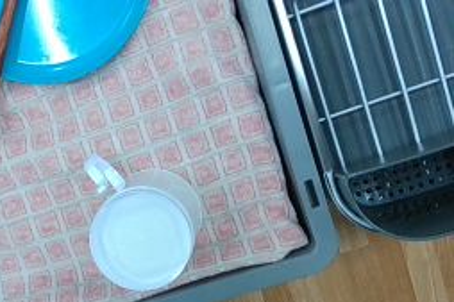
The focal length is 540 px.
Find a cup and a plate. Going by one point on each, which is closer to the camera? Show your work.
Cup: at (143, 236), depth ≈ 34.9 cm
Plate: at (43, 33), depth ≈ 40.0 cm
Depths: 34.9 < 40.0
Answer: cup
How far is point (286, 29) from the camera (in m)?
0.364
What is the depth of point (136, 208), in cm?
34.5
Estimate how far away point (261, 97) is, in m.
0.405
